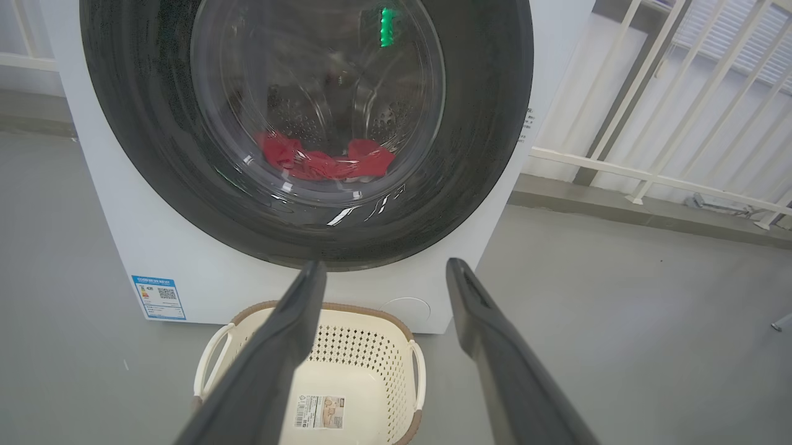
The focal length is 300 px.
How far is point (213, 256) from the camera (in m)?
0.547
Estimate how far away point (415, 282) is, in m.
0.600
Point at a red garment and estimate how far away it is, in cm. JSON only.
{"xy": [309, 165], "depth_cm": 51.9}
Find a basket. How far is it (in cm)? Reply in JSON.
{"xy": [356, 372], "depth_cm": 59.6}
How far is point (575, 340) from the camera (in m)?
0.813
